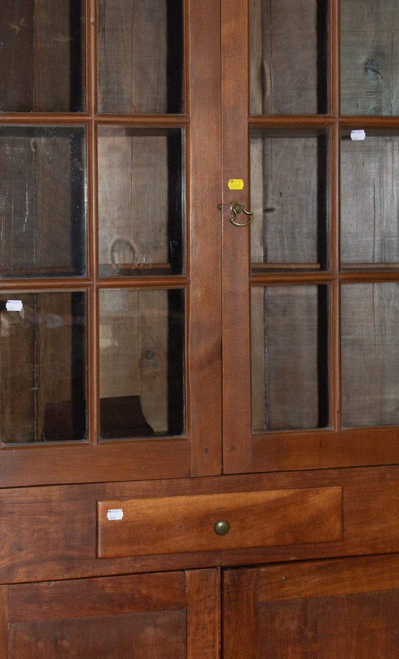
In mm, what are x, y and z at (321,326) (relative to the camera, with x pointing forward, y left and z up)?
(2588, -244, 5)

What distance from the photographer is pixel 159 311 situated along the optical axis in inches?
97.3

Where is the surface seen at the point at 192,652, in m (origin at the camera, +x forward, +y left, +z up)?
(2.44, 0.01, -0.62)

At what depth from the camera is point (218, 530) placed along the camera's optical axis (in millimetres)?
2449

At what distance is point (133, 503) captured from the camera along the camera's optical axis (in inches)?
94.3

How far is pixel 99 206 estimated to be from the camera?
2.47m

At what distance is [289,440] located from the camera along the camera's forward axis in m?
2.51

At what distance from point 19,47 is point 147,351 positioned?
0.61 meters

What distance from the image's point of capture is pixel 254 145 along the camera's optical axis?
2.63 metres

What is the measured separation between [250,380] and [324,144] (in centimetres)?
49

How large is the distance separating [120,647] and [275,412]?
553 millimetres

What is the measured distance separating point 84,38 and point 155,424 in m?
0.73

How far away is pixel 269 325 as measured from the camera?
8.45 ft

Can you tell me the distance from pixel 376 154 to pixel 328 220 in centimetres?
17

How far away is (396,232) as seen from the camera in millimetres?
2632

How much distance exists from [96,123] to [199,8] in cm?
29

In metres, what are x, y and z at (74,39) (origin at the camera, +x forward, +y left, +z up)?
(2.43, 0.23, 0.53)

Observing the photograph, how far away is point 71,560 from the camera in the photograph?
7.76 ft
